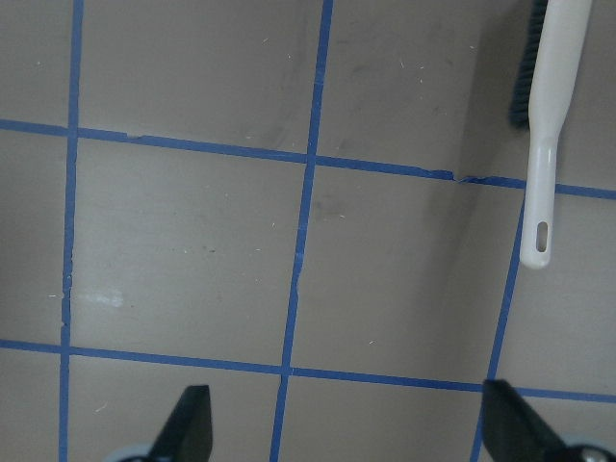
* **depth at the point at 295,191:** 19 in
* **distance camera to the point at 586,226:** 19 in
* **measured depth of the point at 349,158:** 19 in
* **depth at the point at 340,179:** 19 in
